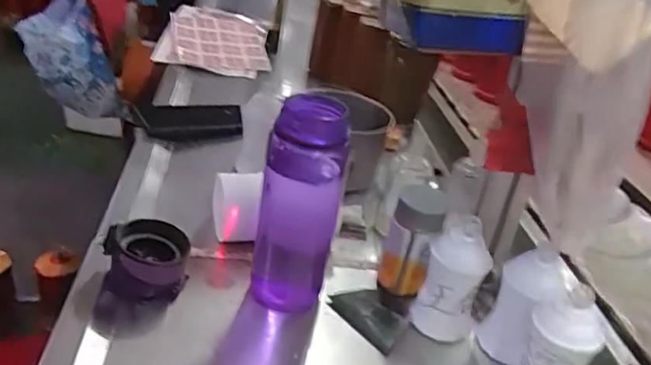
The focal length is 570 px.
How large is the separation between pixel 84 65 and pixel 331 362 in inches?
42.56

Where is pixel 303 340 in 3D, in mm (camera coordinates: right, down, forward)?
(-20, 149, 538)

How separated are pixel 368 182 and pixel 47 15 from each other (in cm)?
94.3

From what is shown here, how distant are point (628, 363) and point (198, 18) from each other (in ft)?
3.23

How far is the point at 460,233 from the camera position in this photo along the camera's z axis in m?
0.51

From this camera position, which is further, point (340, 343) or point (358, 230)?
point (358, 230)

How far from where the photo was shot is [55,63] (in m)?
1.29

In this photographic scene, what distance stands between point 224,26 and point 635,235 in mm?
837

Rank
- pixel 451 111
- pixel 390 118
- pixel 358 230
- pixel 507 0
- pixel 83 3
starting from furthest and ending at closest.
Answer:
pixel 83 3 → pixel 451 111 → pixel 390 118 → pixel 358 230 → pixel 507 0

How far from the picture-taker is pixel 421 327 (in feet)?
1.80

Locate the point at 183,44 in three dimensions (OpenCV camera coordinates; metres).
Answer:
(-0.270, -0.265, 1.119)

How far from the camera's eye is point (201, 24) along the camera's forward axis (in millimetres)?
1164

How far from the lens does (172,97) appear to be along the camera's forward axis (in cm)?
99.0

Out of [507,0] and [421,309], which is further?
[421,309]

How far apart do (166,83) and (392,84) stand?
0.42 m

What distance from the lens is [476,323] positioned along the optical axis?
0.57 metres

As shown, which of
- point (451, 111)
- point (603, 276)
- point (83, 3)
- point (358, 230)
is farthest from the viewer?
point (83, 3)

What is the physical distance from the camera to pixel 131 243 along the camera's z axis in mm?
537

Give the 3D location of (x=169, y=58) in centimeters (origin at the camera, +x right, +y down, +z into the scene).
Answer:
(-29.2, -23.4, 110.3)

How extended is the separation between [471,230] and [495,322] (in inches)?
3.88

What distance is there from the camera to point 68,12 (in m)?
1.34

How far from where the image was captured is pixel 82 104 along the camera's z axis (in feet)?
4.42

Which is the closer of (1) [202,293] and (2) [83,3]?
(1) [202,293]
